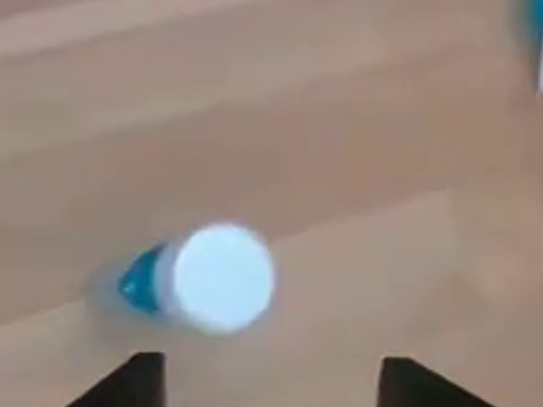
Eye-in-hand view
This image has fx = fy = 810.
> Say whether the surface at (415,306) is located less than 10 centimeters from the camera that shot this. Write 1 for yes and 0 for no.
0
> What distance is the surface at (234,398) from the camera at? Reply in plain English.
The surface at (234,398) sits 0.256 meters from the camera.
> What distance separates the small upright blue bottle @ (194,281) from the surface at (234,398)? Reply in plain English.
In the real scene, the small upright blue bottle @ (194,281) and the surface at (234,398) are separated by 0.100 meters, point to point.
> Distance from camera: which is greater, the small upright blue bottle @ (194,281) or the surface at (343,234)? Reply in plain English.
For the small upright blue bottle @ (194,281) versus the surface at (343,234), the deeper object is the surface at (343,234).
